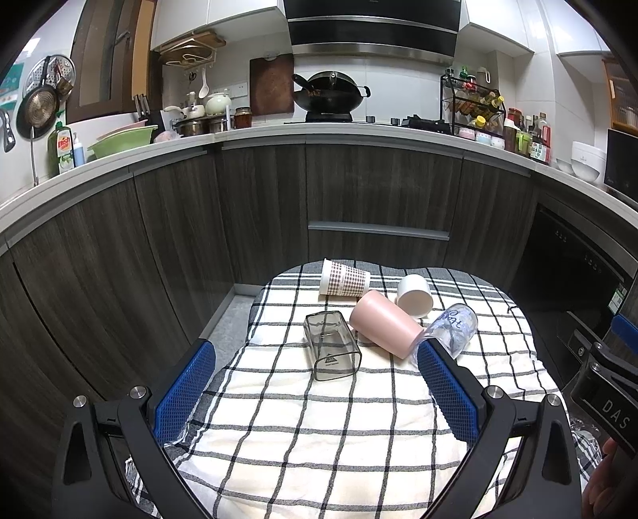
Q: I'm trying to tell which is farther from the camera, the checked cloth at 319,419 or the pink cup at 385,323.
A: the pink cup
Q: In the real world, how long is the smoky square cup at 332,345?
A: 10.5 cm
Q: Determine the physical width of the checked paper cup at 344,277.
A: 6.0 cm
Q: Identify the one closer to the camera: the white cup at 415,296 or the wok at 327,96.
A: the white cup
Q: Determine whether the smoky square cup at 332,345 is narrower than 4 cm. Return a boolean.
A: false
